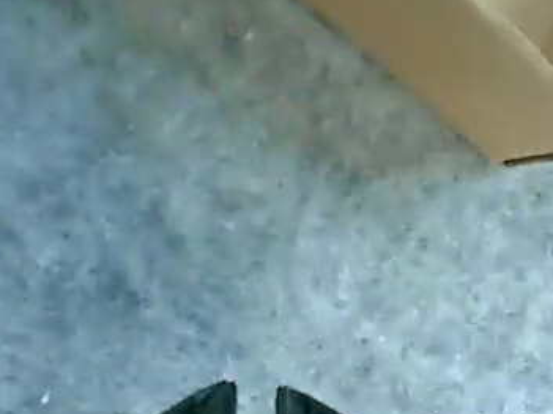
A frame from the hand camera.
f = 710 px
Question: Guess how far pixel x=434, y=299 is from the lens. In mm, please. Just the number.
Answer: 148

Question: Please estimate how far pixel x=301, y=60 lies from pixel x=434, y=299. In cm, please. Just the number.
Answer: 5.6

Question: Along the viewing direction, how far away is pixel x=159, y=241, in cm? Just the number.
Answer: 13.1

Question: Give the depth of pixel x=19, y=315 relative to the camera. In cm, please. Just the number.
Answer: 12.3

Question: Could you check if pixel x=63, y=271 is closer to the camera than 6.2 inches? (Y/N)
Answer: Y

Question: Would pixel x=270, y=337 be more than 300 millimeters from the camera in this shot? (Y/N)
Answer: N

